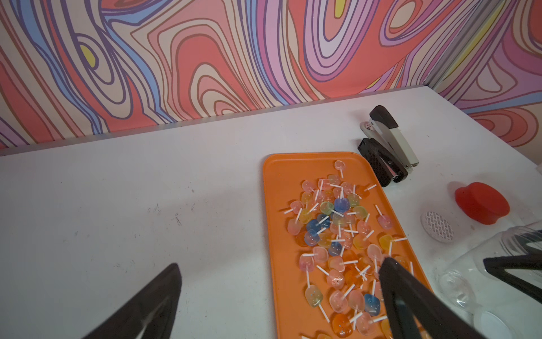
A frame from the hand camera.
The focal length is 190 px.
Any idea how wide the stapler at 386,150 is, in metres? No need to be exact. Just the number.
0.09

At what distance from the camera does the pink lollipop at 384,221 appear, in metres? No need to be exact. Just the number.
0.33

